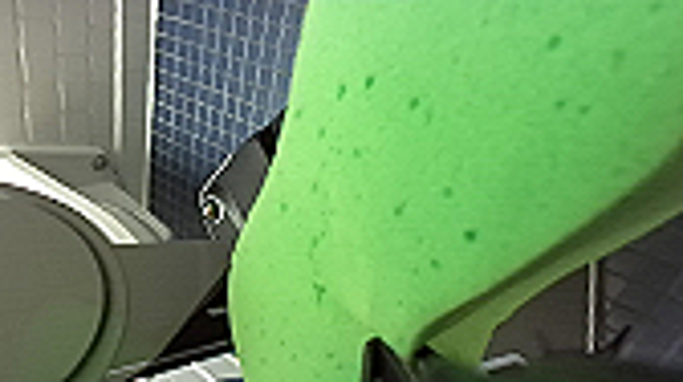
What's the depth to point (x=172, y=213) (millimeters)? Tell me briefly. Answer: Seen from the camera, point (x=172, y=213) lies at a depth of 1257 millimeters.
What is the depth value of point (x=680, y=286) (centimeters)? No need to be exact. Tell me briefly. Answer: Point (x=680, y=286) appears at a camera distance of 54 centimeters.
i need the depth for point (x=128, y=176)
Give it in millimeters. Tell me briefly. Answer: Relative to the camera, point (x=128, y=176) sits at a depth of 1221 millimeters.
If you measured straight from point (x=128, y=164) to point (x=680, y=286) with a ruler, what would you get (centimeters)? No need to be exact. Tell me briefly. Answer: The distance separating point (x=128, y=164) and point (x=680, y=286) is roughly 142 centimeters.
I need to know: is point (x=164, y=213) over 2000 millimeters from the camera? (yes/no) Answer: No.
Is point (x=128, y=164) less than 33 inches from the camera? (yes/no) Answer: No.
